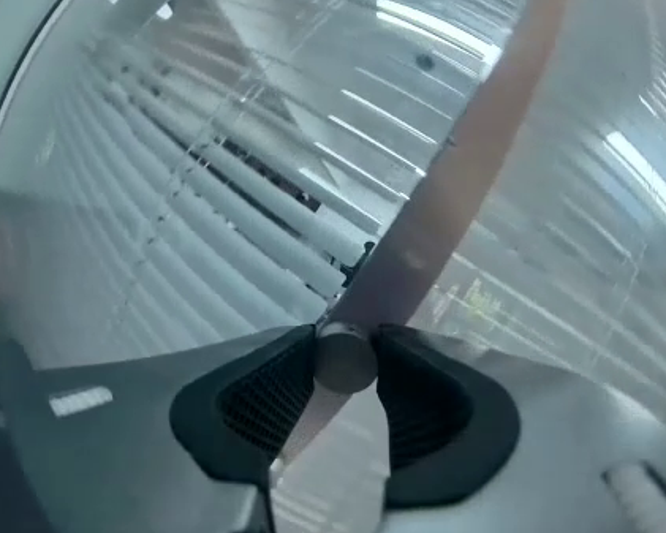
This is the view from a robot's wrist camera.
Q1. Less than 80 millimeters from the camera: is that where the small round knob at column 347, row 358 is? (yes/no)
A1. No

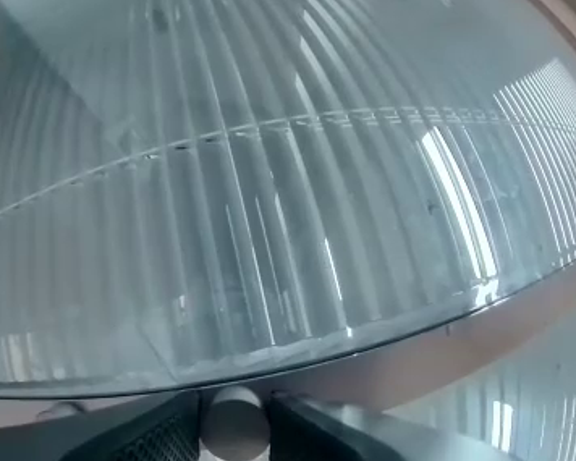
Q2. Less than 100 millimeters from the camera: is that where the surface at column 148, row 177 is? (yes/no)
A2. No

